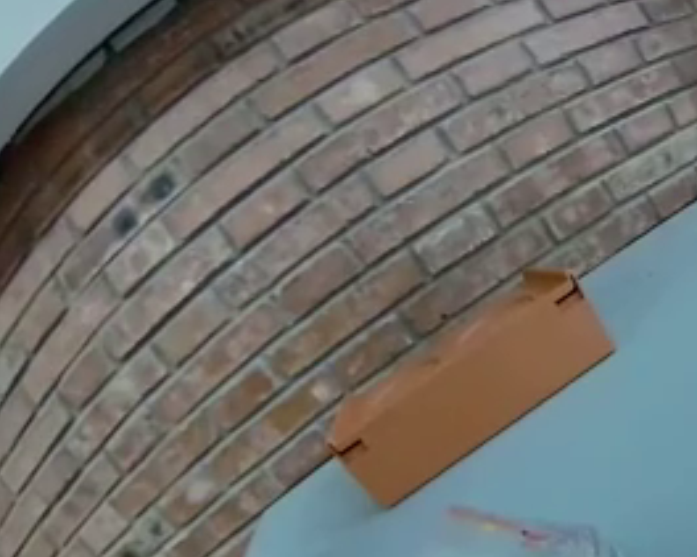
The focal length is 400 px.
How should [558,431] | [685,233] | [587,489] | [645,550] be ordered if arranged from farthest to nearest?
[685,233] > [558,431] > [587,489] > [645,550]

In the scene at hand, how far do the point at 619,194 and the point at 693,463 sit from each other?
1.676 feet

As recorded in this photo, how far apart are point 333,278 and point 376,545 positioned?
13.93 inches

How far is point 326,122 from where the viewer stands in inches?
22.18

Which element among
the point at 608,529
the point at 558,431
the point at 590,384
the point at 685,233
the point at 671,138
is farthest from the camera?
the point at 671,138

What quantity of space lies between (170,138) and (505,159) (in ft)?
1.497

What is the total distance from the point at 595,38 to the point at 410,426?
641mm

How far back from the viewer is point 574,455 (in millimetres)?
202

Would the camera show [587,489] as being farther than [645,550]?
Yes

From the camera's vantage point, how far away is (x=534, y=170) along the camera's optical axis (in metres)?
0.536

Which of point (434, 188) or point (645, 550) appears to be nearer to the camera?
point (645, 550)

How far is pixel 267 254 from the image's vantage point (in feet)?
1.857

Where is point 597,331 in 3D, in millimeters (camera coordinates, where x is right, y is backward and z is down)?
(193, -271, 34)

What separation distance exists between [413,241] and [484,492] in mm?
373

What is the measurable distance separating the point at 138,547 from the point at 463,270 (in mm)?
686

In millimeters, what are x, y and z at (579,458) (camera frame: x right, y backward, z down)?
(137, -196, 106)

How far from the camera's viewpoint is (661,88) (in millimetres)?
521

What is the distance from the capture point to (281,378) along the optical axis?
56.2 cm

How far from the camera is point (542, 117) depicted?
0.538 m

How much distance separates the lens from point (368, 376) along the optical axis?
0.552 m

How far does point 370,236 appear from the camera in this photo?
21.82 inches

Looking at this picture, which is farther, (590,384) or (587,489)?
(590,384)

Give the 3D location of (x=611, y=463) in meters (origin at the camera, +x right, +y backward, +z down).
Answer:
(0.145, -0.173, 0.100)
